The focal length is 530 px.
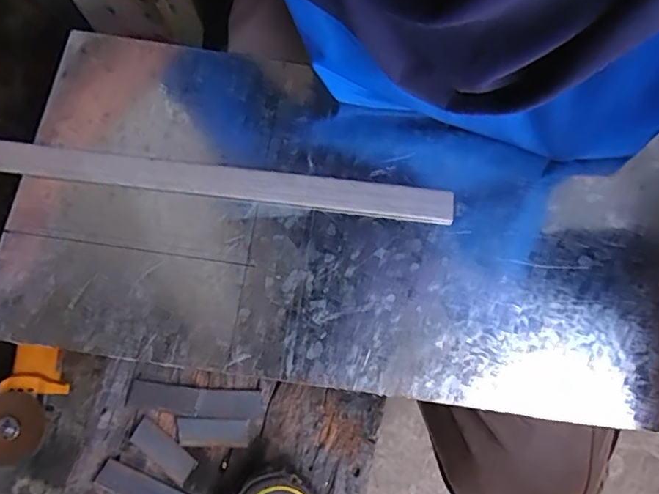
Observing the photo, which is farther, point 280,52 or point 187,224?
point 280,52

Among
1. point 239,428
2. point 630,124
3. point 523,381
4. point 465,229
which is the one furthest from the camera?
point 239,428

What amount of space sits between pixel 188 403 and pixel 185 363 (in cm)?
10.5

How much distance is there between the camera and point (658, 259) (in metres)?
0.41

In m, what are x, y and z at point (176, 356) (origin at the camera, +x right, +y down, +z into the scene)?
(-0.106, 0.076, 0.365)

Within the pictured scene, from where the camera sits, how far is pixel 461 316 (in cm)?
38.3

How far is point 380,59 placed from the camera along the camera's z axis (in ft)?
1.08

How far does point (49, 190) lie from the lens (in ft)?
1.31

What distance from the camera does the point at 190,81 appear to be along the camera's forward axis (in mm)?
437

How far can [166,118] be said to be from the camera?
0.42 meters

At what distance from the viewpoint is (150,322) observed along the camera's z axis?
1.221 ft

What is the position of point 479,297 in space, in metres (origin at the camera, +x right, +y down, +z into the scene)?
(0.111, 0.038, 0.390)

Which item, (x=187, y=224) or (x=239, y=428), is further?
(x=239, y=428)

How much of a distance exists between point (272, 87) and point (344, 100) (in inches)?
2.44

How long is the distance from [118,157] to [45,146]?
0.181 ft

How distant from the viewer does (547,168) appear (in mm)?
436

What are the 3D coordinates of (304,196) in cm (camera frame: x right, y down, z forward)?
(-1.9, -3.9, 40.9)

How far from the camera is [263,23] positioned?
446 millimetres

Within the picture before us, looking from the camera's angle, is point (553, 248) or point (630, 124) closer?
point (630, 124)

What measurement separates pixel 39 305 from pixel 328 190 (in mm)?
223

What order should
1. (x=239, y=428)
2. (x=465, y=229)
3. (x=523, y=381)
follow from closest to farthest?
(x=523, y=381)
(x=465, y=229)
(x=239, y=428)

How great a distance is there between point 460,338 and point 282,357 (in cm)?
12.8

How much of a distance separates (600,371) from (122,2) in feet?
2.60
